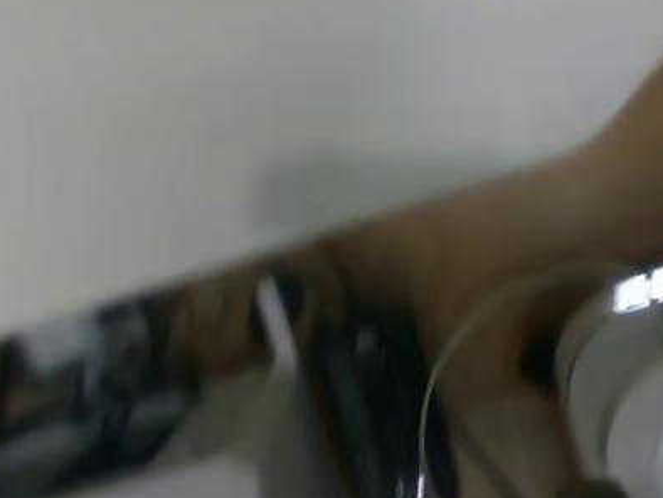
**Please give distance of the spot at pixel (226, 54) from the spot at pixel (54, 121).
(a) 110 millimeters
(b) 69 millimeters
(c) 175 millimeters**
b

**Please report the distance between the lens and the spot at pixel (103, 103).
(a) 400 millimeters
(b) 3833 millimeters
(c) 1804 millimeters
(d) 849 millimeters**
a

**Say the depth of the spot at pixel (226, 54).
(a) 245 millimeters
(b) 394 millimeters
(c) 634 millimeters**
b

